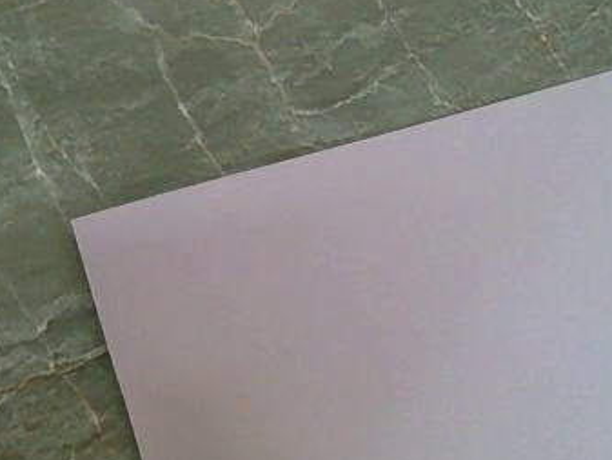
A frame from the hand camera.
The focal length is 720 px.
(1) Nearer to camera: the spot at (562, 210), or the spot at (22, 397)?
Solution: spot at (22, 397)
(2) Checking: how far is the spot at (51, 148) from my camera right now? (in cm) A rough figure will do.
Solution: 9
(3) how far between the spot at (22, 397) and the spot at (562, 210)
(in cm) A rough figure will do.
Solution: 9
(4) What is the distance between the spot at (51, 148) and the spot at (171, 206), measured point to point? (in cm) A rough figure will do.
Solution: 2
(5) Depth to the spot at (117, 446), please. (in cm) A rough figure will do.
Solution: 9
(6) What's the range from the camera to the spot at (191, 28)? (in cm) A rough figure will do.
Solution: 10
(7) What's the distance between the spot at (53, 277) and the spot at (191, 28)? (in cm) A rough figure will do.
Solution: 4
